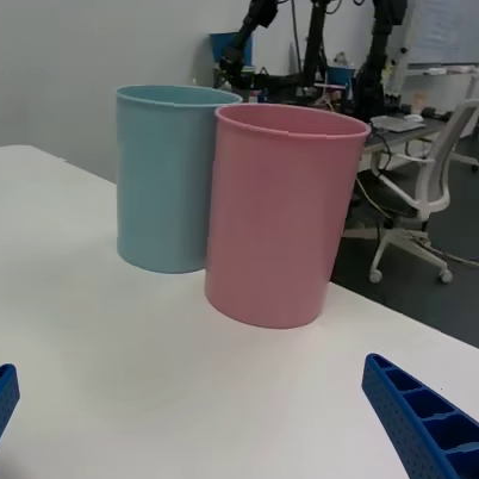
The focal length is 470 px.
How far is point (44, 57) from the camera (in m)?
1.630
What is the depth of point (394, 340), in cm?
52.3
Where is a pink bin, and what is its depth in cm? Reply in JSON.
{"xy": [281, 196], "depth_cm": 45.6}
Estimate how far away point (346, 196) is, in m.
0.479
